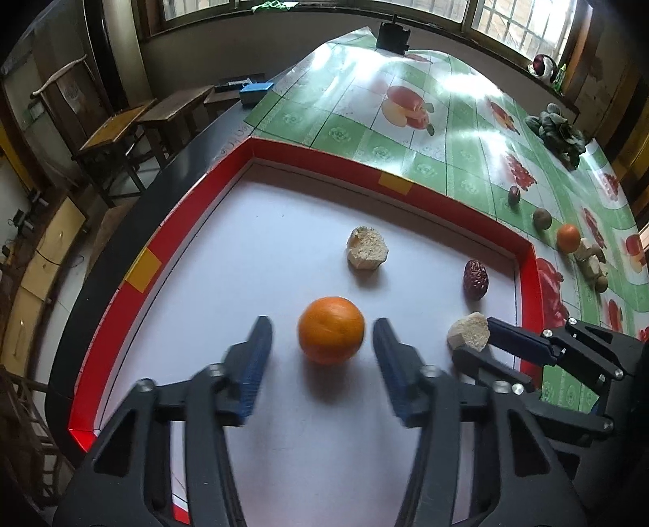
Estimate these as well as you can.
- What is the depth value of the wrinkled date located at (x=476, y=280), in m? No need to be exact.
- 0.15 meters
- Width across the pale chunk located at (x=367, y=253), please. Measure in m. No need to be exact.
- 0.03 meters
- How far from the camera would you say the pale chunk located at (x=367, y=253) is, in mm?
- 152 millimeters
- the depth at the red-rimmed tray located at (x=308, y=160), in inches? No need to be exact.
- 8 inches
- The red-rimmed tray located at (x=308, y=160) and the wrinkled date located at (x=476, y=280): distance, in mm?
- 157 millimeters
